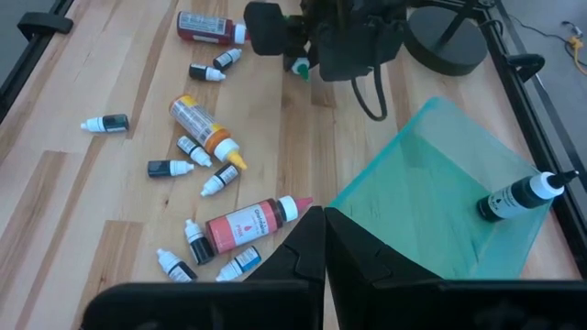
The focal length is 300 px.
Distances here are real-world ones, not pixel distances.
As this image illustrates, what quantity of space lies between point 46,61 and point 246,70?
10.20 inches

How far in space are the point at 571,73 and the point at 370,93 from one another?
2546mm

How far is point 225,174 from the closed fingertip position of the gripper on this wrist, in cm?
24.8

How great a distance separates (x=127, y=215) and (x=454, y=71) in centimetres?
54.4

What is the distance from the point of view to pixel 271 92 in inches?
16.94

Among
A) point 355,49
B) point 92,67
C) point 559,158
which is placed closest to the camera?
point 355,49

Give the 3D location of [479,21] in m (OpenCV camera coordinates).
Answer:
(0.379, -0.298, 0.603)

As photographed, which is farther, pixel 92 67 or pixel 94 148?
pixel 92 67

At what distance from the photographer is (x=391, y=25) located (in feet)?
0.83

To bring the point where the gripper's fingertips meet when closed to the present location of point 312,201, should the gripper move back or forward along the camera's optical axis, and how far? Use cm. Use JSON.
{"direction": "forward", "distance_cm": 24.3}

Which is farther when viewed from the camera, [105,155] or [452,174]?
[452,174]

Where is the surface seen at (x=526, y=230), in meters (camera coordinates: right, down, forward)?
(0.272, 0.074, 0.346)

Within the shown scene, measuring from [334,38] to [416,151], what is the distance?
21.4 cm

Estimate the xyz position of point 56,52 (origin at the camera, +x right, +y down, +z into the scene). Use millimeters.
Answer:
(-319, -154, 395)

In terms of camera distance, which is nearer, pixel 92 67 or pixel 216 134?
pixel 216 134

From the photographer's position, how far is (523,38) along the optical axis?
2231 millimetres

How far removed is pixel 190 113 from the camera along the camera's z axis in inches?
13.79

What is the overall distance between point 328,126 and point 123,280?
12.02 inches

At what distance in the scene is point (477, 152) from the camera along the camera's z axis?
1.328ft

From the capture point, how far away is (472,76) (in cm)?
53.2

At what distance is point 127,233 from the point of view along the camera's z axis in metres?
0.31

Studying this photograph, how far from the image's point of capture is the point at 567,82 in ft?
6.76

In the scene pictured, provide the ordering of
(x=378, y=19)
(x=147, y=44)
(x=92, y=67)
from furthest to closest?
(x=147, y=44) → (x=92, y=67) → (x=378, y=19)

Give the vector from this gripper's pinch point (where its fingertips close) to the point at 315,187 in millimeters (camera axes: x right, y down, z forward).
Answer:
(16, 7, 265)

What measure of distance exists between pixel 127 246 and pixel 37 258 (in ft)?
0.26

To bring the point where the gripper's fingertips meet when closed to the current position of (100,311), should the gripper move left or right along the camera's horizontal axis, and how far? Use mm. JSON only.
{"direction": "left", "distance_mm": 34}

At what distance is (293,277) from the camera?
0.193ft
